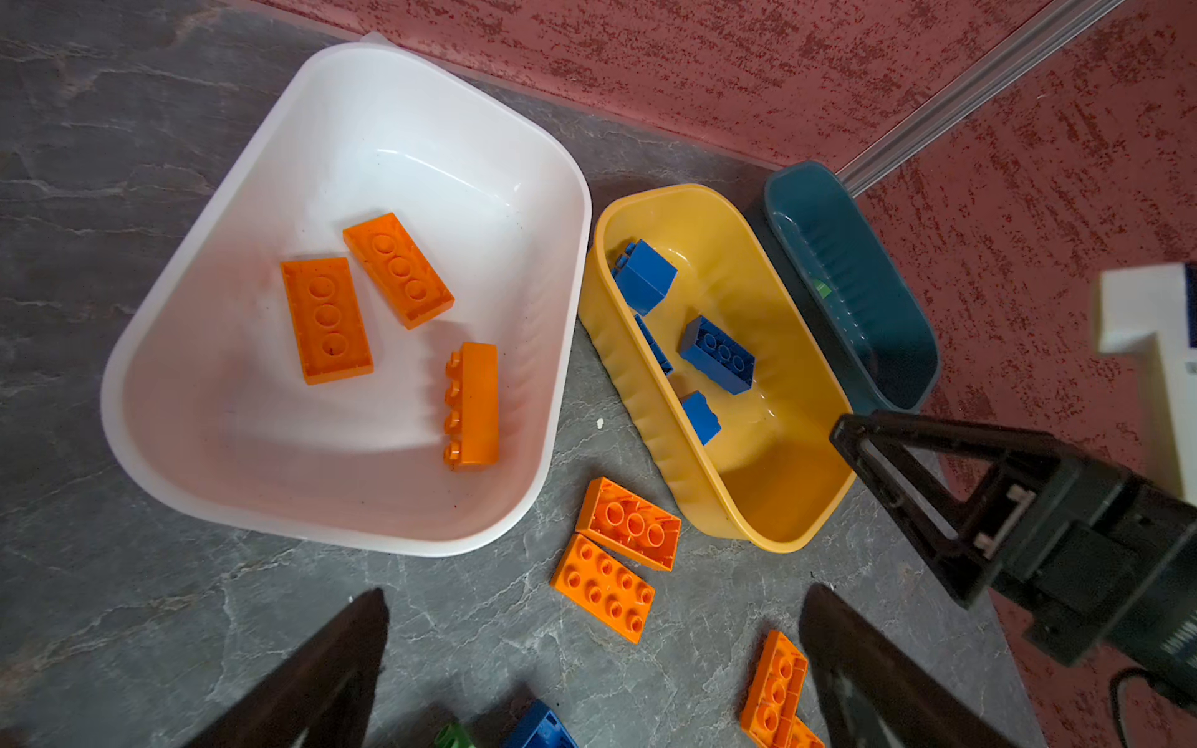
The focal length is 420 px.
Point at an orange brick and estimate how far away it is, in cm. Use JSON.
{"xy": [326, 315], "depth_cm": 22.6}
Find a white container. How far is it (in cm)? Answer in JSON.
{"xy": [264, 453], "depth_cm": 20.4}
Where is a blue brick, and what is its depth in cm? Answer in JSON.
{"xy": [642, 271], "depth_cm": 31.9}
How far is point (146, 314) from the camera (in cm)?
15.1
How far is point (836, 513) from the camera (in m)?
0.389
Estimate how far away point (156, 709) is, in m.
0.167
